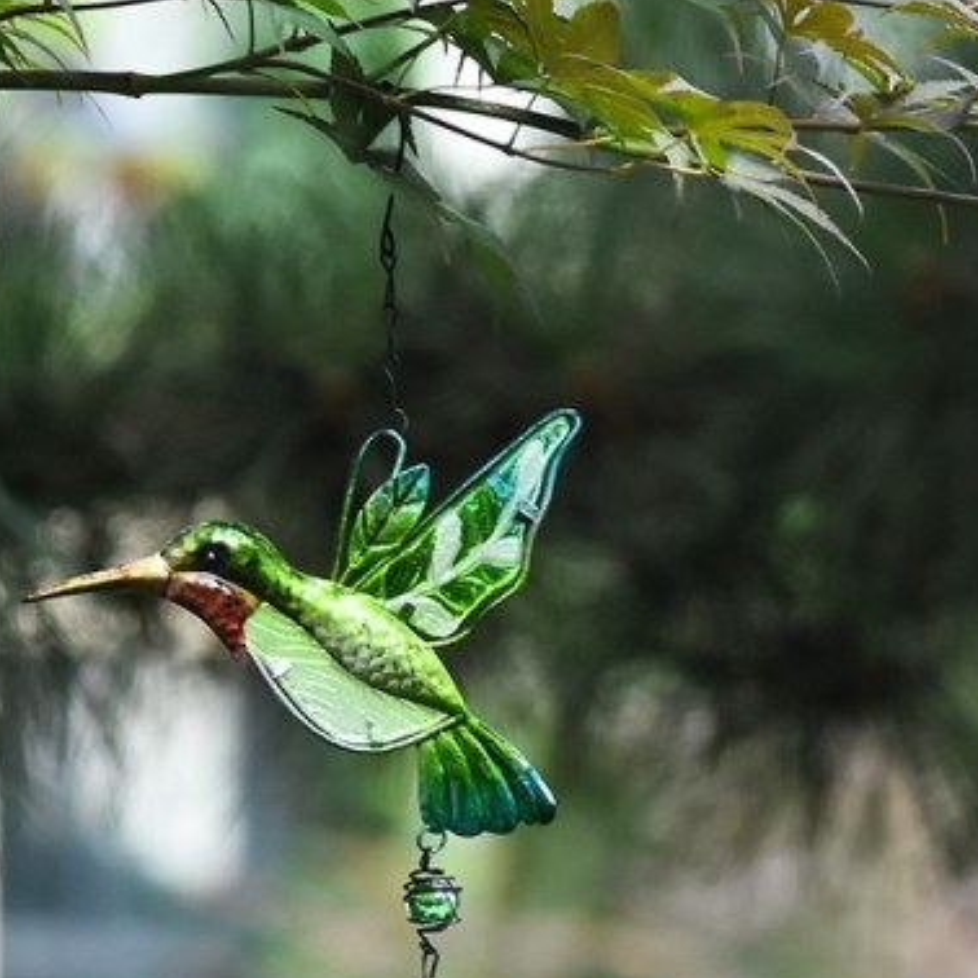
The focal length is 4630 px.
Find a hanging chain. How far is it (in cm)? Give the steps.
Location: (391, 293)
Edges: (394, 425), (402, 112)
Apparent size = sqrt((402 - 394)^2 + (425 - 112)^2) = 313 px
Actual size ≈ 9.6 cm
Depth = focal length * actual size / apparent size = 4630 * 9.6 / 313 = 142.0 cm
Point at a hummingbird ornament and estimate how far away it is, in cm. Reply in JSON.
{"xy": [391, 705], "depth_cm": 137.3}
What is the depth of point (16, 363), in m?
2.090
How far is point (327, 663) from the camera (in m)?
1.373
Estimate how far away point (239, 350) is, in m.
2.127
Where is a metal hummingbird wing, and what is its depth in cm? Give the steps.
Location: (451, 534)
Edges: (360, 591), (580, 423)
Apparent size = sqrt((580 - 360)^2 + (591 - 423)^2) = 277 px
Actual size ≈ 8.4 cm
Depth = focal length * actual size / apparent size = 4630 * 8.4 / 277 = 140.4 cm
